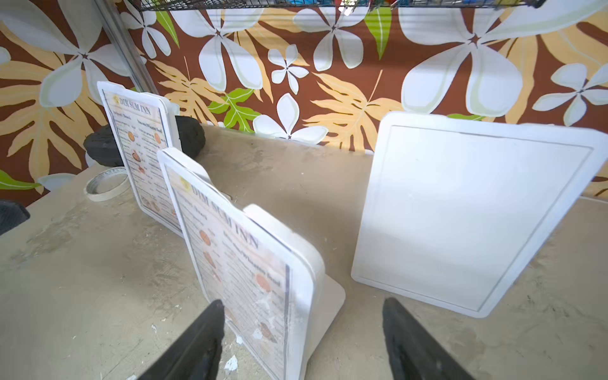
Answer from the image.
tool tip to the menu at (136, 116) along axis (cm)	24.7
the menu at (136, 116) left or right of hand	left
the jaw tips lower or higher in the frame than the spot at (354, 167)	lower
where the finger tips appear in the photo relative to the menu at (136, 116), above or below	below
